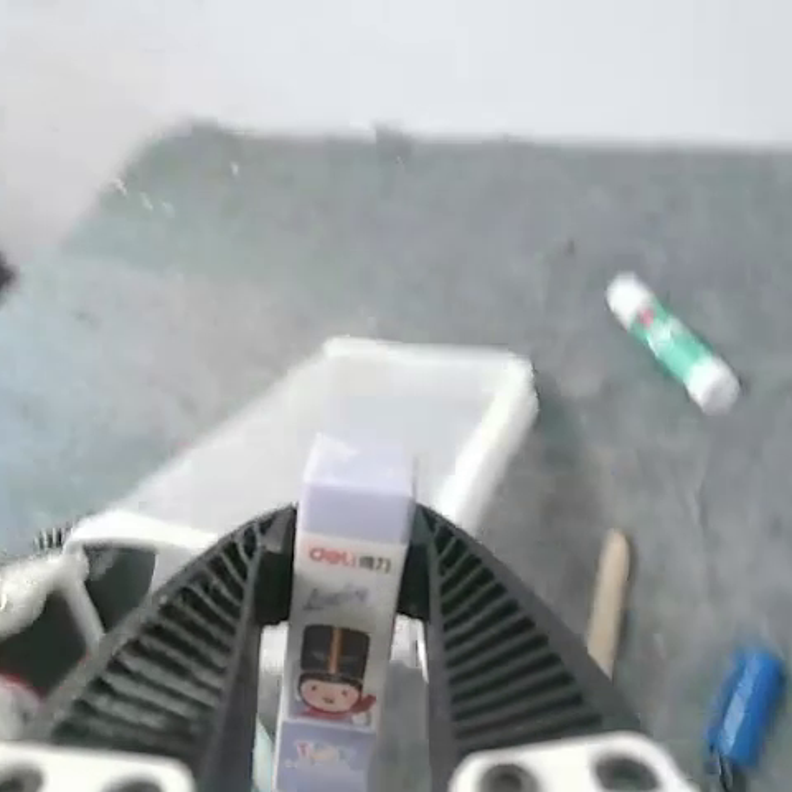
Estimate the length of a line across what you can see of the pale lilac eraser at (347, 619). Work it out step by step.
Actual size ≈ 1.7 cm
Opposite edges: (289, 611), (394, 626)
Size in the image = sqrt((394 - 289)^2 + (626 - 611)^2) = 106 px
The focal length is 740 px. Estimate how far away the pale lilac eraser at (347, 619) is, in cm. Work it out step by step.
Distance = focal length * actual size / size in the image = 740 * 1.7 / 106 = 11.9 cm
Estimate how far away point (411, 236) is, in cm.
54.6
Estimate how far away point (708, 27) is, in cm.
43.3
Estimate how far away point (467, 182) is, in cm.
56.5
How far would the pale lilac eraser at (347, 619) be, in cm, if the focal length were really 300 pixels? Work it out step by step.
Distance = focal length * actual size / size in the image = 300 * 1.7 / 106 = 4.8 cm
